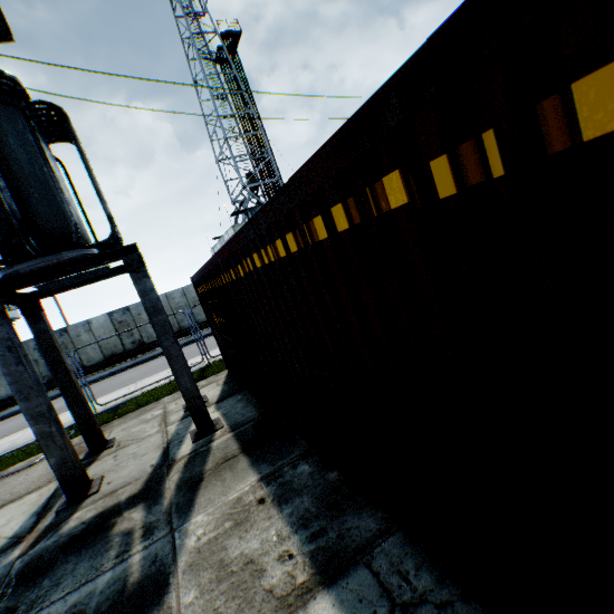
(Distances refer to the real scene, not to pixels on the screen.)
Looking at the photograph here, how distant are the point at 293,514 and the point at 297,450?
1.22m

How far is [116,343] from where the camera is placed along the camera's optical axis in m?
24.0

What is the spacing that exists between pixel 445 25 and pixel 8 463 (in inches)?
513

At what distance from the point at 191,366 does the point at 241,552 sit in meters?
10.1

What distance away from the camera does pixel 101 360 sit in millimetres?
23684

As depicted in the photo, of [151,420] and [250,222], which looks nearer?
[250,222]

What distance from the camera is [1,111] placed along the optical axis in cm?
546

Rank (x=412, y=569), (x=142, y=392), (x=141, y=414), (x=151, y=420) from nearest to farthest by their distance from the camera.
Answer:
(x=412, y=569) → (x=151, y=420) → (x=141, y=414) → (x=142, y=392)

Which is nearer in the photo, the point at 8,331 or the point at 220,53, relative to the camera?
the point at 8,331

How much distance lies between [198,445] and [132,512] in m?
1.51

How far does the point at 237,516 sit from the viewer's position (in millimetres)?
3997

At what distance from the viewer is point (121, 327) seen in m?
24.1

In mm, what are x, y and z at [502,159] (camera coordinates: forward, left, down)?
(1209, -675, -508)

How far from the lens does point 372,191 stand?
6.29 feet

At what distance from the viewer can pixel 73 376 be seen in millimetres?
7773

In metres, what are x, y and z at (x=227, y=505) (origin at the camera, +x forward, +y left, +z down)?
(4.27, 0.94, 2.36)

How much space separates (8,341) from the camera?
5.61 meters

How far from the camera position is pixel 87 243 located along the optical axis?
6597 millimetres

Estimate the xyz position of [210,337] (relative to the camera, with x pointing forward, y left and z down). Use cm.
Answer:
(2234, 595, 191)

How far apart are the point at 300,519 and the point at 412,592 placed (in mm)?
1374

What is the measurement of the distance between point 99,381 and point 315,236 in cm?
2213

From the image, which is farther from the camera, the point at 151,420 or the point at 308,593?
the point at 151,420

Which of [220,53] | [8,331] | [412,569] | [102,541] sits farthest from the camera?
[220,53]
